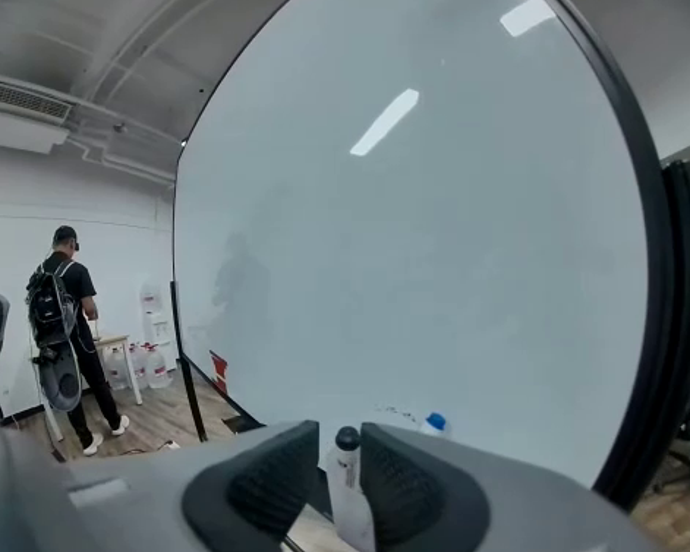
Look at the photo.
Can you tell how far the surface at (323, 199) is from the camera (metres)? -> 0.230
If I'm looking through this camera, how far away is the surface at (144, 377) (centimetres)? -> 193.6
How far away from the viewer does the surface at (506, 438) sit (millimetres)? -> 111
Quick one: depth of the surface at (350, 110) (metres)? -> 0.206
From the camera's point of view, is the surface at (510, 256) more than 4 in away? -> yes
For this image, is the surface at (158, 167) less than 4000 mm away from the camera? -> yes
